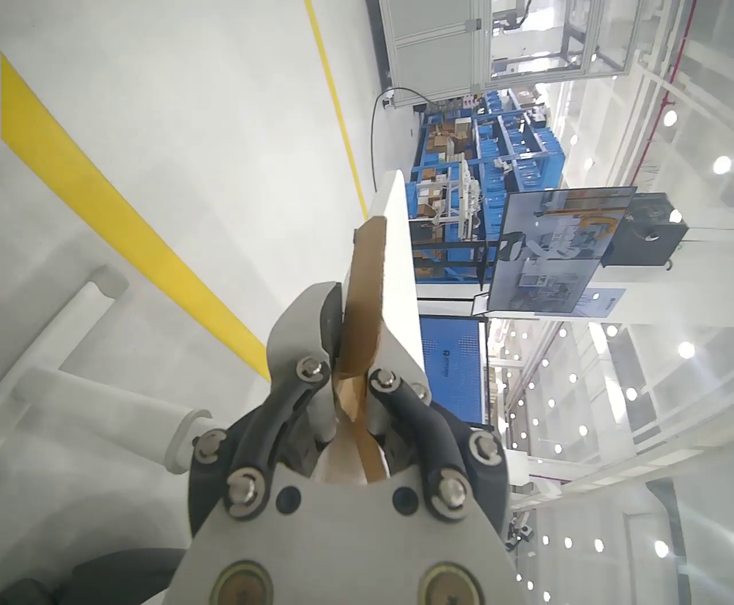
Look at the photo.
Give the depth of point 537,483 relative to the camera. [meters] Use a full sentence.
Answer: Point 537,483 has a depth from the camera of 5.402 m.
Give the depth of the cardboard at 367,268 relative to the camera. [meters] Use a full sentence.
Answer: The cardboard at 367,268 has a depth from the camera of 0.137 m.
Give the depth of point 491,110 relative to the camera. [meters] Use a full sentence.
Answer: Point 491,110 has a depth from the camera of 5.151 m.
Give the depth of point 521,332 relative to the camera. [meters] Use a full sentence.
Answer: Point 521,332 has a depth from the camera of 5.301 m.
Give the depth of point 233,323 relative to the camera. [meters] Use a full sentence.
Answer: Point 233,323 has a depth from the camera of 0.888 m.
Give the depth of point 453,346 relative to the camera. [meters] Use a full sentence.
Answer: Point 453,346 has a depth from the camera of 3.837 m.
